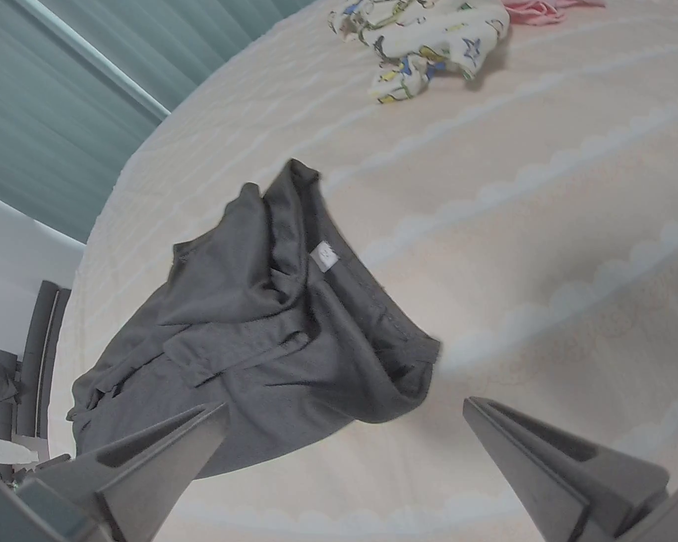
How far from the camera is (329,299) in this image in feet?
0.496

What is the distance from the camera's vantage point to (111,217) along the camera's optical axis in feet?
2.259

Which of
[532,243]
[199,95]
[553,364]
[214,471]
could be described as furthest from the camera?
[199,95]

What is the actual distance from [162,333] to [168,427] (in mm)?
205

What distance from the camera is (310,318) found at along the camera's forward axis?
156 millimetres

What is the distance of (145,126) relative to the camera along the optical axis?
3.977ft

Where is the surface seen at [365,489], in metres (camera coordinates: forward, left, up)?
(0.108, -0.014, -0.113)

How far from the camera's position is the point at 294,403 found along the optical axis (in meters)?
0.135

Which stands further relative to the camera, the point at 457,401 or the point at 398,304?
the point at 398,304

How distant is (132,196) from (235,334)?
73.1cm

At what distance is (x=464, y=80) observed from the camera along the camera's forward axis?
188mm

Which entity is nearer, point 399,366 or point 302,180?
point 399,366

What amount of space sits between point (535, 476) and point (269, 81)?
578 millimetres

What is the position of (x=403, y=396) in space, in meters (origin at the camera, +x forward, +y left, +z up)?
(0.113, -0.031, -0.060)

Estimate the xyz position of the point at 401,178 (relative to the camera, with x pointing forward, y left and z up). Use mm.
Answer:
(176, -45, 66)

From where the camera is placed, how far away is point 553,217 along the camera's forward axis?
117mm

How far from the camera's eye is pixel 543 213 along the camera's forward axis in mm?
121

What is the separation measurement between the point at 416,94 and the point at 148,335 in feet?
1.227

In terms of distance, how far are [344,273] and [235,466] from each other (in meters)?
0.153

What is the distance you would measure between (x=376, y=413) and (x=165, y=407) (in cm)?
20.2

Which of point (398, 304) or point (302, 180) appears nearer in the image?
point (398, 304)

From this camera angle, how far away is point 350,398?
0.124 metres

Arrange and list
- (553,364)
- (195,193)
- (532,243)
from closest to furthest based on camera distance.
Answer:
1. (553,364)
2. (532,243)
3. (195,193)
